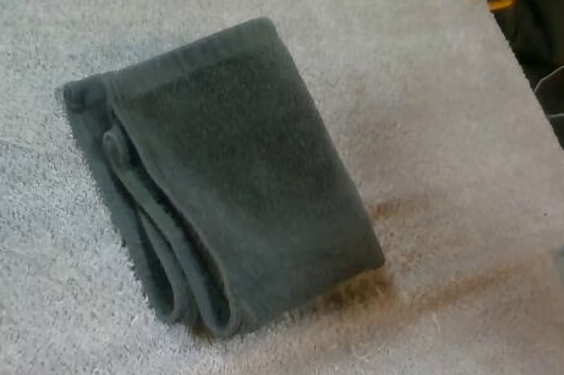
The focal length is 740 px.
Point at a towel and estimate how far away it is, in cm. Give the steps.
Location: (240, 216)
Edges: (165, 54), (283, 312)
Size in pixels = √((283 − 165)² + (312 − 54)²) = 284 px
Actual size ≈ 13.0 cm
Depth = focal length × actual size / size in pixels = 740 × 13.0 / 284 = 33.9 cm
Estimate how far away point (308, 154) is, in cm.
36.8
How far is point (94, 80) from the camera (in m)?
0.33
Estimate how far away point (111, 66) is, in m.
0.34
